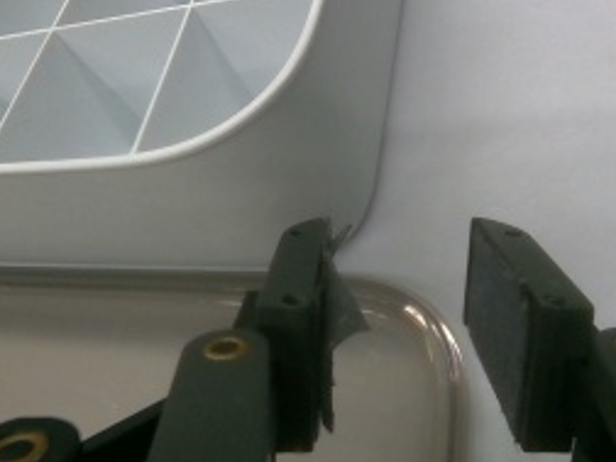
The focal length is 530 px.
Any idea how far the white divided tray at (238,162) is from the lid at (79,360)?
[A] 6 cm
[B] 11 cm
B
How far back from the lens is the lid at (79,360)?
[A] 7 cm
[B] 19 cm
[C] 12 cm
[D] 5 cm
B
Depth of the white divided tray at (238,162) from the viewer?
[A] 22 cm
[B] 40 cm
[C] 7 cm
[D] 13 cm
D
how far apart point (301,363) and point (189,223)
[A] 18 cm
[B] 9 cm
B
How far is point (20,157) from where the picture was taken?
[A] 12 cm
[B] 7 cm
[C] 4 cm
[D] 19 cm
D
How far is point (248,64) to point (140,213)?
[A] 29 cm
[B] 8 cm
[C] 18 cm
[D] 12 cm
B
